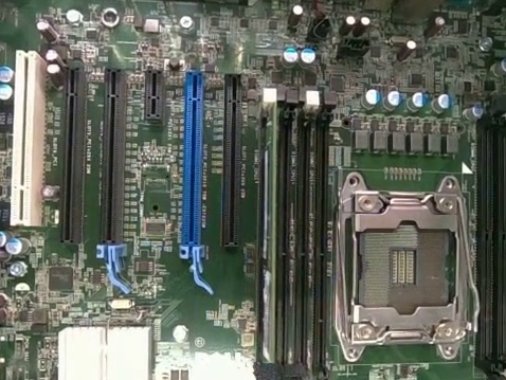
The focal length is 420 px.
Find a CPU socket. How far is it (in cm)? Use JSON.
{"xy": [404, 279], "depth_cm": 23.1}
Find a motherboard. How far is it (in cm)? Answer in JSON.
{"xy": [223, 190], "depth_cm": 22.3}
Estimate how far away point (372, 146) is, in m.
0.230
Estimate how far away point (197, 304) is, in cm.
22.2
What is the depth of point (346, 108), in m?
0.232
